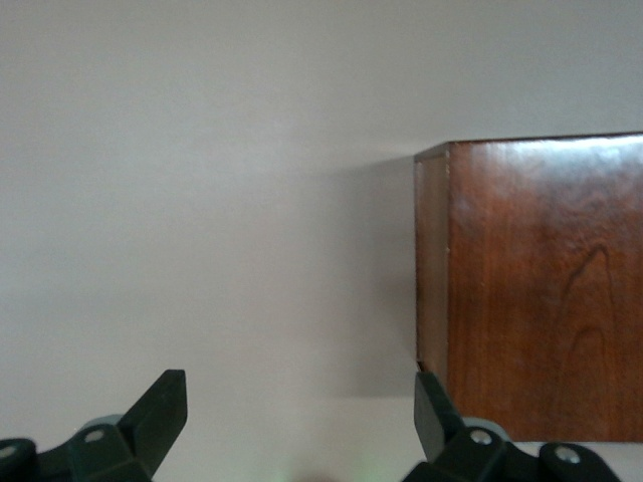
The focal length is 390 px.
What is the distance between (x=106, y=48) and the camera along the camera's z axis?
24.08 inches

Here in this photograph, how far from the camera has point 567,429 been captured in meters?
0.44

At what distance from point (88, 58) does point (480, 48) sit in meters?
0.61

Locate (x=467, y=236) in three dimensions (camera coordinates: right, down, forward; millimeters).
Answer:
(151, -9, 410)

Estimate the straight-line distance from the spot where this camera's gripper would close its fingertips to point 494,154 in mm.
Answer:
334

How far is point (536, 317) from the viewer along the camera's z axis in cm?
41.9

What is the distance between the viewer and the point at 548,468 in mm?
94

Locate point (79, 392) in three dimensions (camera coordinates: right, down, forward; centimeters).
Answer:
(-45.0, 27.0, 71.0)

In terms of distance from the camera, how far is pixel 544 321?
0.42 meters

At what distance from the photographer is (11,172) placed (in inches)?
25.72

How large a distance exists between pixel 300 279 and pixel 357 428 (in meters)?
0.28

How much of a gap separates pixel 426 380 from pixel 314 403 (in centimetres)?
59.1

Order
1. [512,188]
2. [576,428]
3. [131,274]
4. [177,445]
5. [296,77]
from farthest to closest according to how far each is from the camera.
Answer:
[177,445]
[131,274]
[296,77]
[576,428]
[512,188]

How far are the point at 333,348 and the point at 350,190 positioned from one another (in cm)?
26.9

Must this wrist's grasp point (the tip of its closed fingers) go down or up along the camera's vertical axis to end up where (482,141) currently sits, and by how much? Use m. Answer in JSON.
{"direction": "up", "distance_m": 0.169}

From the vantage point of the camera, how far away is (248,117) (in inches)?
24.18

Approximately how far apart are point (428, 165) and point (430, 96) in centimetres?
15.8

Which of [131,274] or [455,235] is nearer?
[455,235]

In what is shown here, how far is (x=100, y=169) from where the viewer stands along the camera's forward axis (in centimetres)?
64.3

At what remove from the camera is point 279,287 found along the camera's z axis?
0.65m

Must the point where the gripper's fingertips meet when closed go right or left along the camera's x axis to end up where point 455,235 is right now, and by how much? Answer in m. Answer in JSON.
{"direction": "right", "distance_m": 0.149}

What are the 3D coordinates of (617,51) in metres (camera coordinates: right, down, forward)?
(0.426, -0.282, 0.564)

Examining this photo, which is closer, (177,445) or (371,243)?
(371,243)

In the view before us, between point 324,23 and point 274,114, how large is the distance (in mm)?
154

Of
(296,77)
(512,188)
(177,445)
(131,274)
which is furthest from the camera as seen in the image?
(177,445)

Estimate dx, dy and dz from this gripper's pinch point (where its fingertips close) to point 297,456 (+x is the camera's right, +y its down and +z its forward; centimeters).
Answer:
(-3.8, 32.0, 53.7)

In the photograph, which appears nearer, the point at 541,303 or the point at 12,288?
the point at 541,303
